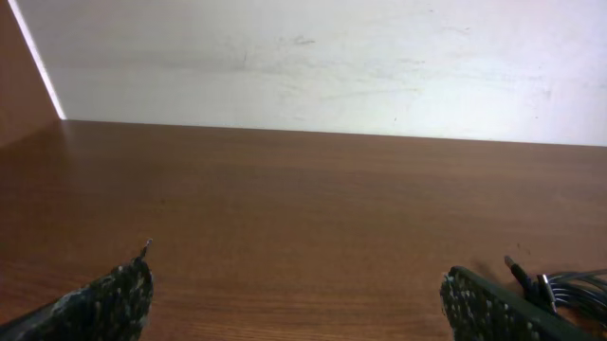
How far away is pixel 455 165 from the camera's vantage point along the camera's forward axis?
1.698ft

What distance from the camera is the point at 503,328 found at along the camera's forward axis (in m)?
0.07

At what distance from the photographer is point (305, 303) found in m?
0.28

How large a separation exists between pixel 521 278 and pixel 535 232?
4.16 inches

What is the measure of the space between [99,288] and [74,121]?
0.70 meters

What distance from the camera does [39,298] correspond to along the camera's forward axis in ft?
0.90

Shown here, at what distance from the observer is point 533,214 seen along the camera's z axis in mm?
405

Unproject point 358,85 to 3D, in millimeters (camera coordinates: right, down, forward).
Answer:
(100, -160, 576)

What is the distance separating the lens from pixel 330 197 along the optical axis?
42.4 centimetres

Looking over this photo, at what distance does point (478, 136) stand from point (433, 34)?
224 mm

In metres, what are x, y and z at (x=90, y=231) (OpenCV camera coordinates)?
(-0.247, 0.070, 0.352)

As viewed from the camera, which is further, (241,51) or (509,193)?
(241,51)

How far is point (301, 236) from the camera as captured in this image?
14.04 inches

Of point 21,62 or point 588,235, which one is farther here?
point 21,62

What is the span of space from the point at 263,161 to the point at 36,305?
32.0 cm

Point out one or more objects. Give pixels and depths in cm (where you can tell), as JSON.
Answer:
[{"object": "pale wall", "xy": [313, 57], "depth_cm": 55.6}, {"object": "cables", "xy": [560, 286]}]

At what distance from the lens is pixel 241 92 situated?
59.8 centimetres

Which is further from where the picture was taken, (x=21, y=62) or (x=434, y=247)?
(x=21, y=62)
